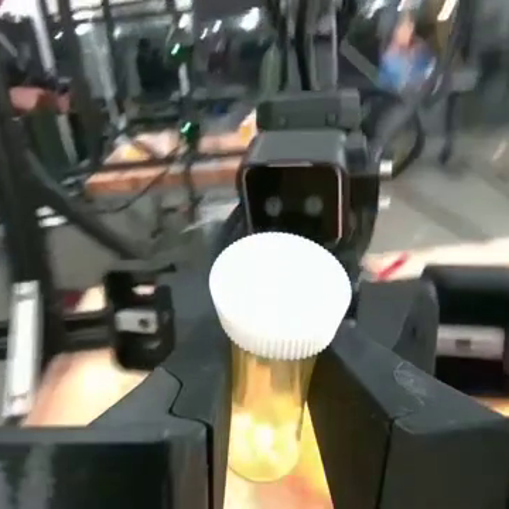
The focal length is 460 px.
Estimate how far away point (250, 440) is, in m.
0.101
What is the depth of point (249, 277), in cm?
8.0
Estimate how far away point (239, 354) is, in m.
0.083
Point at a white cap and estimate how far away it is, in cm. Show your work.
Position in the image: (279, 282)
Edge pixels: (214, 263), (339, 326)
Size in pixels = √((339 - 214)² + (326 - 263)²) = 140 px
Actual size ≈ 2.4 cm
Distance = focal length · actual size / size in pixels = 460 · 2.4 / 140 = 7.9 cm
